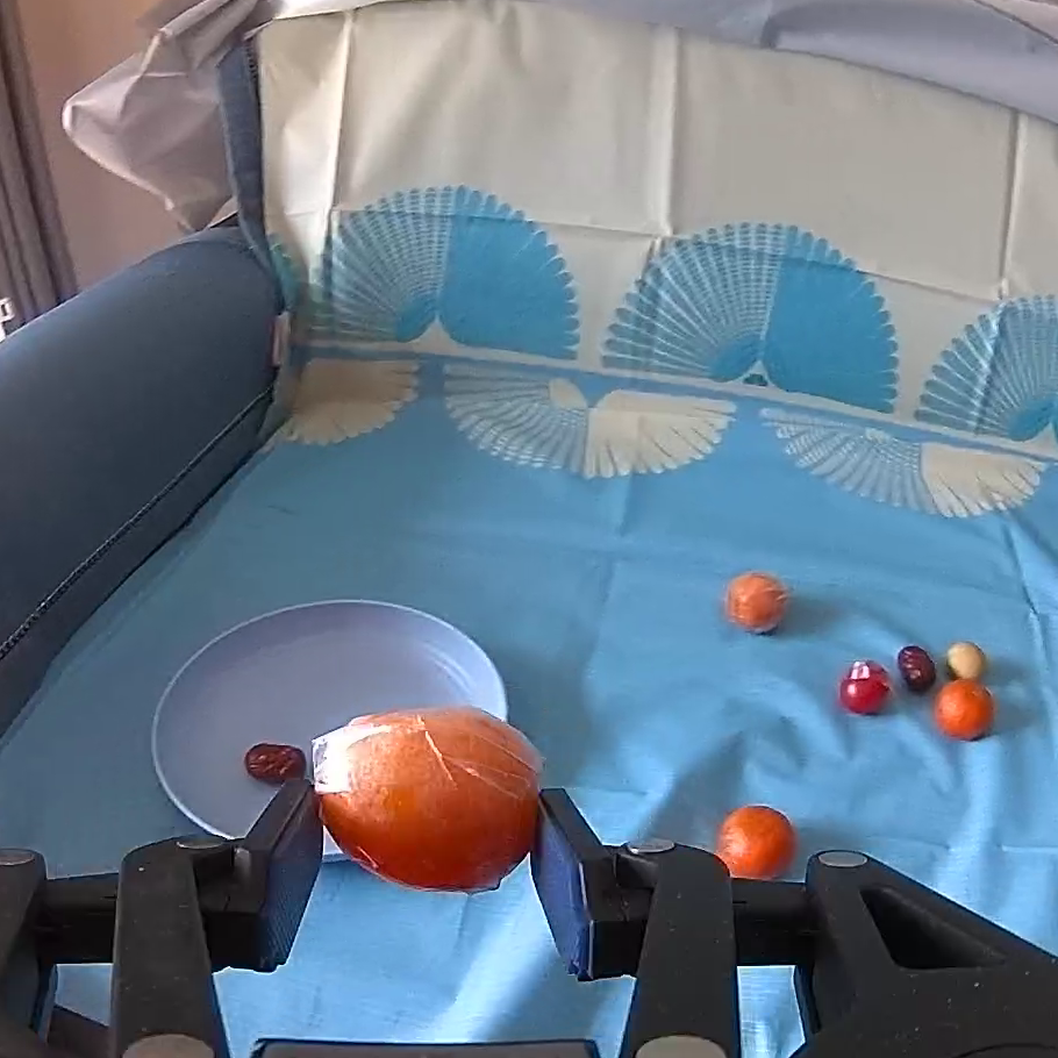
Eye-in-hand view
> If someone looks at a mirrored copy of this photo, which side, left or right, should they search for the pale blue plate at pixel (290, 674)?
right
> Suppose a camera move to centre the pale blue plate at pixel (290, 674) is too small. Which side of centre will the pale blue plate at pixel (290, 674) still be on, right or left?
left
